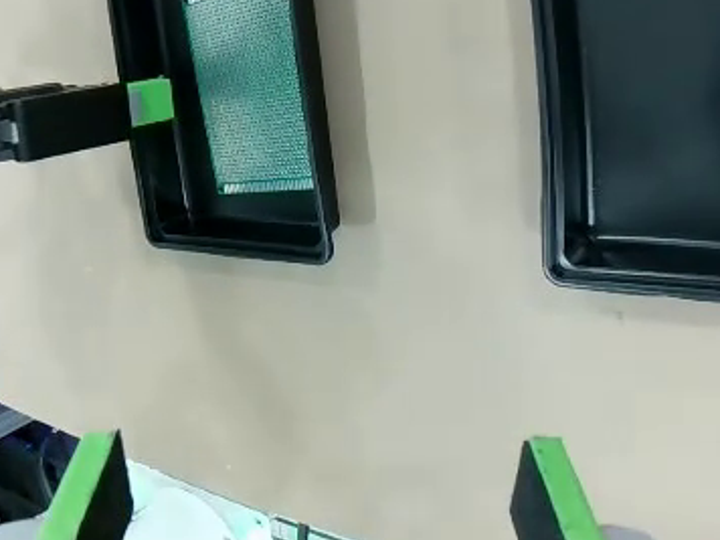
- estimated depth of the point at column 172, row 365: 19.8 inches
- estimated depth of the point at column 21, row 476: 86.4 inches
- estimated depth of the point at column 358, row 53: 13.7 inches
- estimated depth of the point at column 296, row 508: 19.0 inches
- estimated depth of the point at column 500, row 96: 12.5 inches
- estimated depth of the point at column 15, row 243: 22.6 inches
